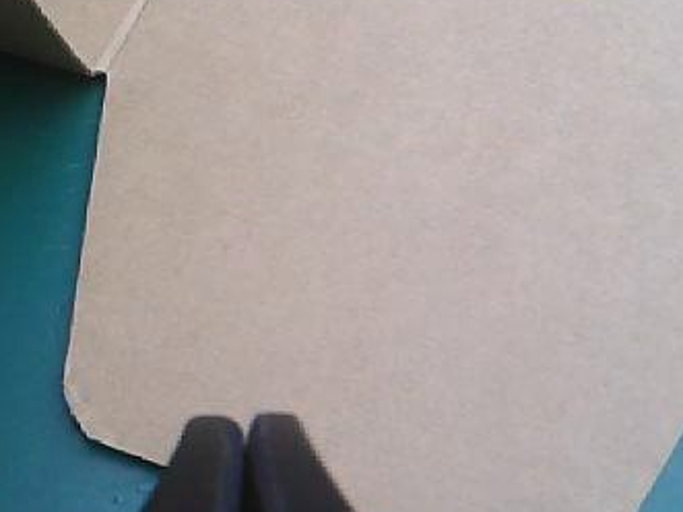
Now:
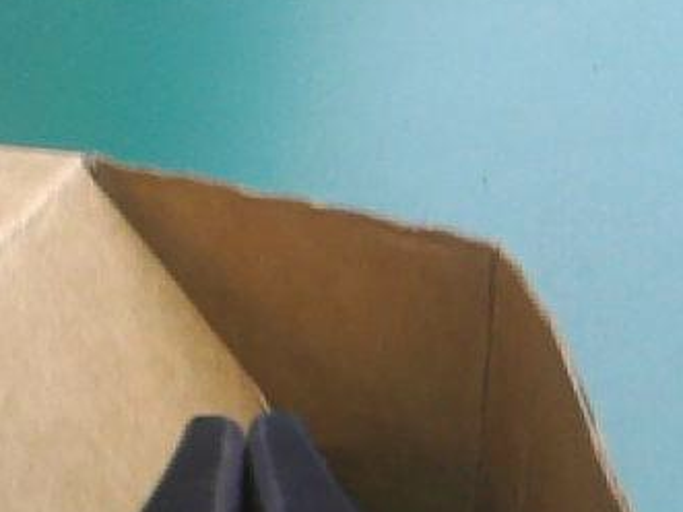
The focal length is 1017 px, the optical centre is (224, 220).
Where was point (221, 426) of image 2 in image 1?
on the gripper
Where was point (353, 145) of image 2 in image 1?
out of view
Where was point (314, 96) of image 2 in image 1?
out of view
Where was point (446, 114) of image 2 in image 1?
out of view
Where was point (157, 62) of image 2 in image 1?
out of view
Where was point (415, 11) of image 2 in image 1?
out of view
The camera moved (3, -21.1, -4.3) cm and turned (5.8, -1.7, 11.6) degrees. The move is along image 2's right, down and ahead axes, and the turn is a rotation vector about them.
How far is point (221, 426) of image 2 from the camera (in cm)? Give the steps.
In image 1: it moves with the camera, so can't triangulate
Depth by eye ≈ 11.3 cm
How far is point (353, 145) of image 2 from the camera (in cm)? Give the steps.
In image 1: out of view, so can't triangulate
Depth by eye ≈ 49.1 cm
